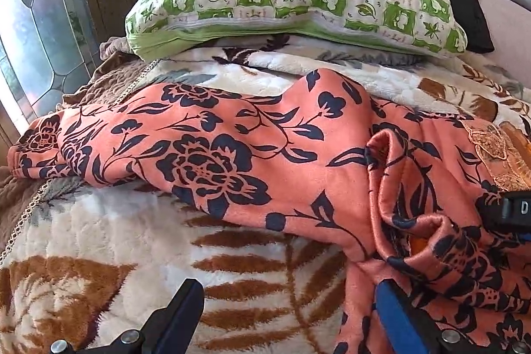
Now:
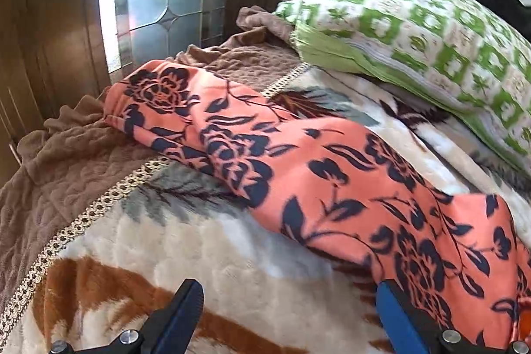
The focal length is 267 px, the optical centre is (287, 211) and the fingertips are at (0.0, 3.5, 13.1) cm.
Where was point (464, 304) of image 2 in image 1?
[290, 174]
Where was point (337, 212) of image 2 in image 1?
[122, 148]
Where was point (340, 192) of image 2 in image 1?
[128, 135]
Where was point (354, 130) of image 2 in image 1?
[155, 90]
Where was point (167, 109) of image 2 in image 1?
[47, 148]
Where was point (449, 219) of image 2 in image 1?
[274, 113]
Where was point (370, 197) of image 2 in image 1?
[159, 127]
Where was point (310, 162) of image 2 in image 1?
[113, 128]
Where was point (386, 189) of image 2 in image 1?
[177, 116]
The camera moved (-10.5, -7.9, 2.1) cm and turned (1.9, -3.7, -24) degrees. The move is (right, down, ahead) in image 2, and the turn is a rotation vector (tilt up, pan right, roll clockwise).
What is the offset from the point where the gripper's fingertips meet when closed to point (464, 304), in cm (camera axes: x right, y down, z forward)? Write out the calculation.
Same point in image 1: (290, 174)
Lens distortion: too large to triangulate
Depth ≈ 15.1 cm
Right of the camera ≈ 12.5 cm
Down from the camera ≈ 6.6 cm
From the fingertips = (right, down, depth) - fingertips = (12.5, 6.6, 15.1) - (0.0, 3.5, 13.1) = (12.5, 3.1, 2.0) cm
Between the fingers? no
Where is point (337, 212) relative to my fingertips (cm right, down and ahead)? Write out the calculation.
Same point in image 1: (122, 148)
Lens distortion: too large to triangulate
Depth ≈ 14.3 cm
Right of the camera = (x - centre x) · depth / focal length = (337 - 287) · 14.3 / 267 = 2.7 cm
Down from the camera = (y - centre y) · depth / focal length = (212 - 211) · 14.3 / 267 = 0.1 cm
From the fingertips = (right, down, depth) - fingertips = (2.7, 0.1, 14.3) - (0.0, 3.5, 13.1) = (2.7, -3.4, 1.2) cm
Between the fingers? no
